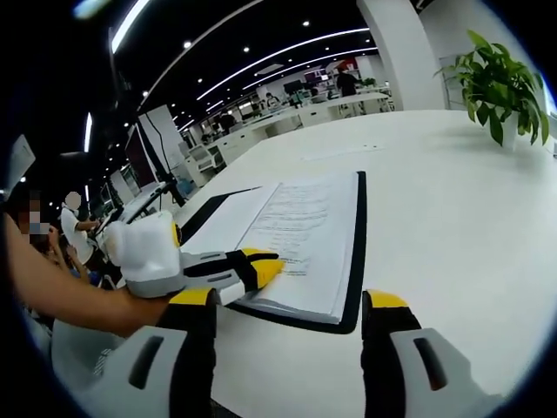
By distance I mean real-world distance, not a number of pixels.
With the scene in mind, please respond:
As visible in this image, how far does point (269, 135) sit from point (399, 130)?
9.452 feet

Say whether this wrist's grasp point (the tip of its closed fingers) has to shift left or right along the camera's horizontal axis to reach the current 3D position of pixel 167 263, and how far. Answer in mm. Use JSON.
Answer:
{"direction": "left", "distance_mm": 106}

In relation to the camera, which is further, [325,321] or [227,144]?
[227,144]

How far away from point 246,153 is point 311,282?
955mm

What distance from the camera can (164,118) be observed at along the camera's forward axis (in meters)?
3.685

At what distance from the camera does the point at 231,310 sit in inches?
8.12

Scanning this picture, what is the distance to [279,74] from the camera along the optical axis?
16.843ft

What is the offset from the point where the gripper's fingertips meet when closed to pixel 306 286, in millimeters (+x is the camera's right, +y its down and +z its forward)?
(19, 17, 61)

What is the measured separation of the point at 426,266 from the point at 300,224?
0.190 m

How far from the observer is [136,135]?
1.441ft

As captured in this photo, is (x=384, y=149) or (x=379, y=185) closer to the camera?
(x=379, y=185)

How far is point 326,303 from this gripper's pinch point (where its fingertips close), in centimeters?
5.8

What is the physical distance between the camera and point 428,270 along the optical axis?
0.148 m

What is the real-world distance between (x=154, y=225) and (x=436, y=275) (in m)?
0.283

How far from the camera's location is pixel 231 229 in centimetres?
35.5

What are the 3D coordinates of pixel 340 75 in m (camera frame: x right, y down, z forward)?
(1.311, -3.284, 3.304)

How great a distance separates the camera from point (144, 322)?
122 millimetres

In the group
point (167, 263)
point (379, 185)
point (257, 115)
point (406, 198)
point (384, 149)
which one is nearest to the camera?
point (167, 263)

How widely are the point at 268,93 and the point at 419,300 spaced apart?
21.668 ft

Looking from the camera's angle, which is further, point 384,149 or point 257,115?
point 257,115

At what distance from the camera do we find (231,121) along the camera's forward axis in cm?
450.8

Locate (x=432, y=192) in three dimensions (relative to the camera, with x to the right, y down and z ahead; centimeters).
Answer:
(24.5, -3.6, 23.2)

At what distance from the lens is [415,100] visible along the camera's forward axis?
1.672m

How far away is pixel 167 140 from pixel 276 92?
3.966m

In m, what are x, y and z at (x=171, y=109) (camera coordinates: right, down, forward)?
(-3.552, -3.250, 4.210)

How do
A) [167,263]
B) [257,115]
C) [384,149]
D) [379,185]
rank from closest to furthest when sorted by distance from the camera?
[167,263] < [379,185] < [384,149] < [257,115]

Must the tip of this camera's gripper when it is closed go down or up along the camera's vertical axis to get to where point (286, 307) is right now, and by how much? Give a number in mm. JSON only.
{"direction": "down", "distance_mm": 36}
